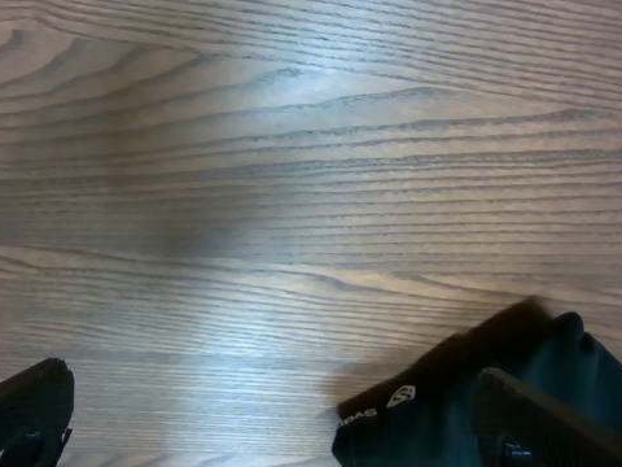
[request] Please tell me the depth of the point at 390,43 as seen from the camera.
[reply] 242 millimetres.
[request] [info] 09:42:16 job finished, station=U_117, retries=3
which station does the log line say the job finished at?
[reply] U_117
[request] Between the point at 366,318 and the point at 170,190, which is at greater depth?
[reply] The point at 366,318.
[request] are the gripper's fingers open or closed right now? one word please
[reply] open
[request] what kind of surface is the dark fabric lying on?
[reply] a wood-grain surface
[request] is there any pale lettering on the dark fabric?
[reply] yes, there's some pale lettering on it.
[request] The point at 557,68 and the spot @ 443,388: which one is nearer to the camera?
[reply] The point at 557,68.
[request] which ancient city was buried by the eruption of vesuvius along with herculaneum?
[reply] pompeii
[request] How much distance separates the camera from the point at 53,95?
[reply] 217 millimetres.
